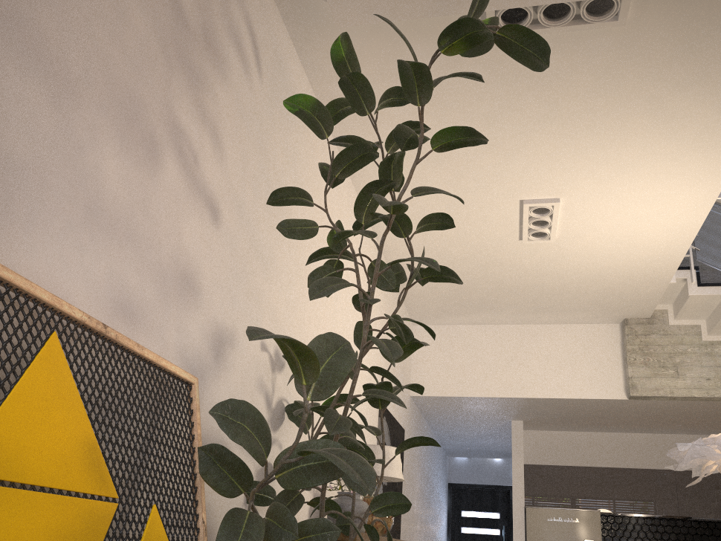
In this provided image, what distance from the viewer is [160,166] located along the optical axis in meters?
2.13

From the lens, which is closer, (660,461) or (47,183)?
(47,183)

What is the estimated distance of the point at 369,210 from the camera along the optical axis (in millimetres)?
2733

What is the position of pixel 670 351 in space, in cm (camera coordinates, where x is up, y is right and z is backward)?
(-82, 313, -660)

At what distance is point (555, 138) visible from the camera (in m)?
4.10

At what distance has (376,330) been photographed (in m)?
2.49

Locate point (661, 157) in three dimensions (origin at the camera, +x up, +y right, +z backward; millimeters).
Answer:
(708, 1903, -4208)

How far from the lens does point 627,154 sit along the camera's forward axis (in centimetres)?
420

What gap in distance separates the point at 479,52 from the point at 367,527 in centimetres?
181

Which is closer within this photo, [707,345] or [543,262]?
[543,262]

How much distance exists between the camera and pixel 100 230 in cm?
180

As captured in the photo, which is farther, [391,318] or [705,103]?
[705,103]

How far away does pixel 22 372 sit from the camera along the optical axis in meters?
1.34

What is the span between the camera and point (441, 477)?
1019cm

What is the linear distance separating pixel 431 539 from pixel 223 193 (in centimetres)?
746

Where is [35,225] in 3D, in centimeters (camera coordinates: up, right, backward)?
(10, -76, -155)

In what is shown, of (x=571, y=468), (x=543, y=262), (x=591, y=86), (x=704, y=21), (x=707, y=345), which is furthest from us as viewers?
(x=571, y=468)

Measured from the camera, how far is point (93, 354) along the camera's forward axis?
1.74 metres

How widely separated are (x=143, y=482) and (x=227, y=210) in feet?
3.99

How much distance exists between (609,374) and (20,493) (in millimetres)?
6481

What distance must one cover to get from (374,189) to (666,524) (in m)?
7.10

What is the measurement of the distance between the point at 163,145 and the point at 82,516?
120 centimetres

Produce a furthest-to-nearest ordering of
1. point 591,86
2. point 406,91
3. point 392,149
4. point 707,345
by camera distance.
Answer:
point 707,345, point 591,86, point 392,149, point 406,91
